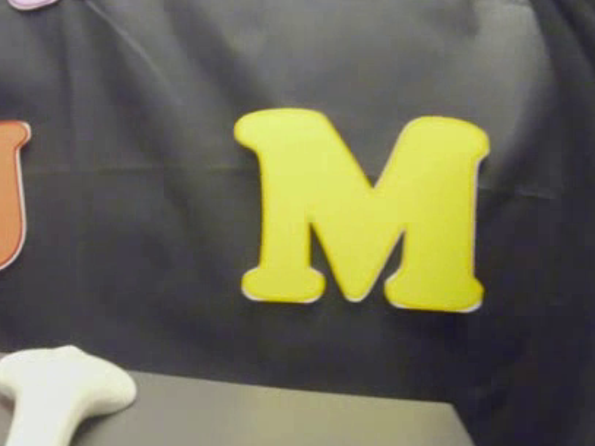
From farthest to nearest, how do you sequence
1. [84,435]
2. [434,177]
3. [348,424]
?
[434,177], [348,424], [84,435]

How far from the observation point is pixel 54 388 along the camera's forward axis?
0.841ft

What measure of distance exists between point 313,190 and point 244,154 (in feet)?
0.366

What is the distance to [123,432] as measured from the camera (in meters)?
0.285

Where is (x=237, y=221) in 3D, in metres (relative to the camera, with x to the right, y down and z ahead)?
(-0.087, -0.001, 0.681)

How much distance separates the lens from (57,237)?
0.667 meters

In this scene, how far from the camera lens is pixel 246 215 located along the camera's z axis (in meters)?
0.681

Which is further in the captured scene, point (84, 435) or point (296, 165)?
point (296, 165)

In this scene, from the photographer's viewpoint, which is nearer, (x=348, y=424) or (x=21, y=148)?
(x=348, y=424)

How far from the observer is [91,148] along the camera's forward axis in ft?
2.169

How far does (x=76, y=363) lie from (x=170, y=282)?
38.9 centimetres

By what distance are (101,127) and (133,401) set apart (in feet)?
1.619

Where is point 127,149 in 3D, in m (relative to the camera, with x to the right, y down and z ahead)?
(-0.241, -0.131, 0.669)

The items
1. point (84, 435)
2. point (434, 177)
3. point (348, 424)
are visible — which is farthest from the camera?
point (434, 177)

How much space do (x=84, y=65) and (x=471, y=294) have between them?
2.243 feet

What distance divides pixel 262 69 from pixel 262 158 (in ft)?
0.509

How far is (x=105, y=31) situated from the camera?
64.7cm

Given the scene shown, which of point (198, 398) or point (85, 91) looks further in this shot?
point (85, 91)

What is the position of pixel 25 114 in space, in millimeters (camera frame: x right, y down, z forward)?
(-402, -220, 648)

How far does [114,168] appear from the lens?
669 millimetres

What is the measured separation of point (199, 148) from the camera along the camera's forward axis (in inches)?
26.45

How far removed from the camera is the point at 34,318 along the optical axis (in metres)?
0.675

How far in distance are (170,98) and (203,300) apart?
0.352 meters
